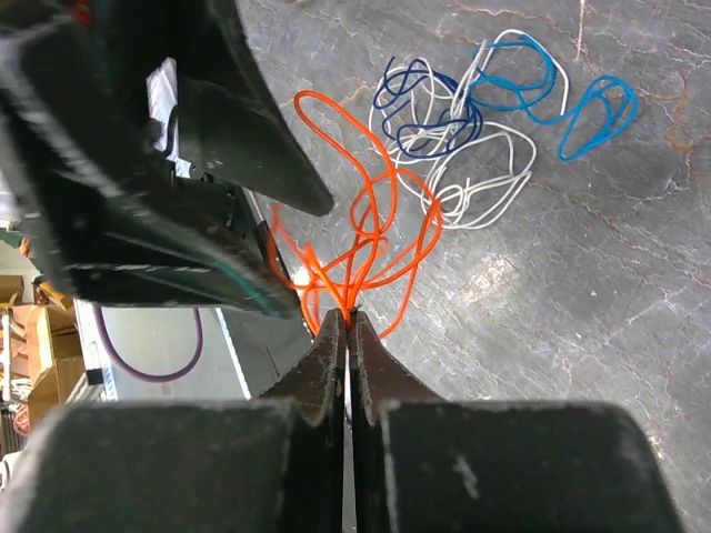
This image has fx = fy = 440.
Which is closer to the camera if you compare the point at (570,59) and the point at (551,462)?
Pretty sure it's the point at (551,462).
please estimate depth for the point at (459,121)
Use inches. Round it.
Its depth is about 12 in.
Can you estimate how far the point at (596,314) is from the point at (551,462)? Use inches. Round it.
About 10 in, straight-line.
